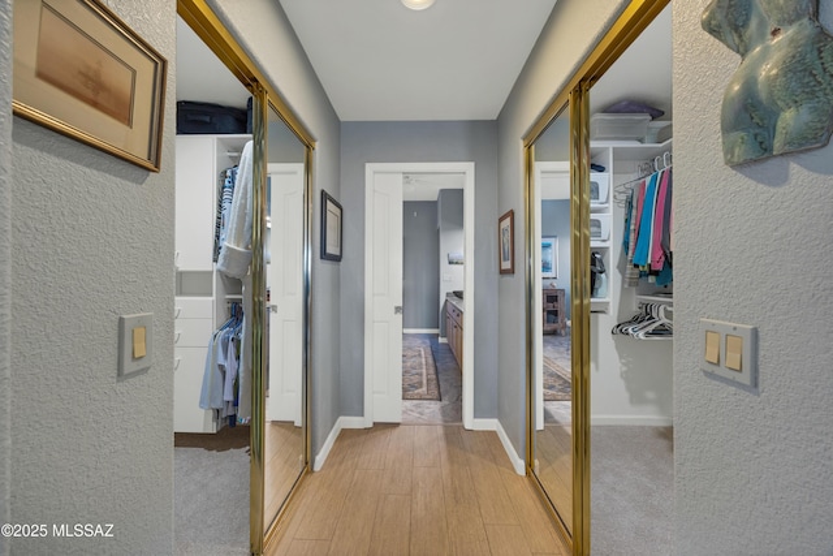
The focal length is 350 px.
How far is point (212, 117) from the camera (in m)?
1.506
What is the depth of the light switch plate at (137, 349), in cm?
75.8
